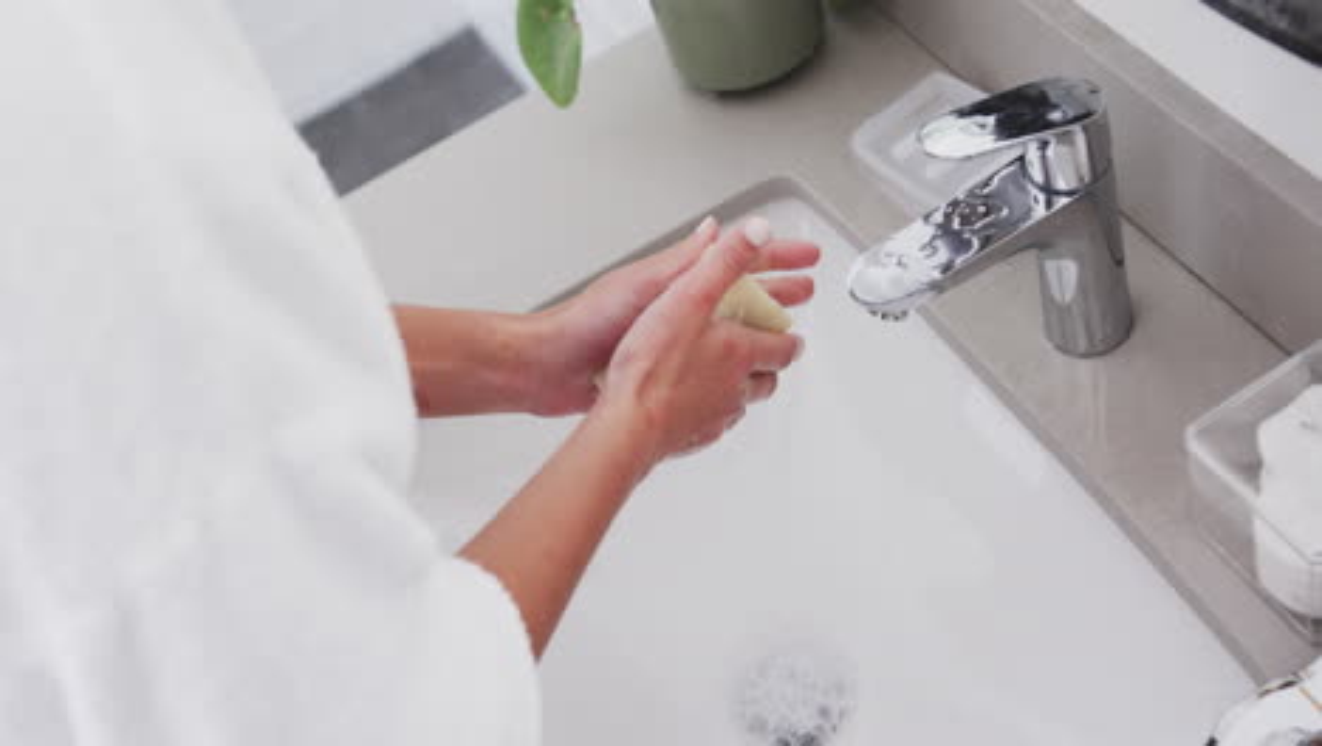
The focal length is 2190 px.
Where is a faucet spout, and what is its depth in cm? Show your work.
Position in the image: (1018, 218)
Endpoints: (871, 312), (1108, 162)
Apparent size = sqrt((1108 - 871)^2 + (312 - 162)^2) = 280 px
Real size: about 12.8 cm
Distance from the camera = focal length * real size / apparent size = 2190 * 12.8 / 280 = 100.1 cm
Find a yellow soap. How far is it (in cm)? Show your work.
Position in the image: (744, 312)
Endpoints: (594, 377), (775, 300)
Apparent size = sqrt((775 - 594)^2 + (377 - 300)^2) = 197 px
Real size: about 9.2 cm
Distance from the camera = focal length * real size / apparent size = 2190 * 9.2 / 197 = 102.3 cm
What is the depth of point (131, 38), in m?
0.747
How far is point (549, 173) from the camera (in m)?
1.245
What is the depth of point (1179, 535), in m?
0.996
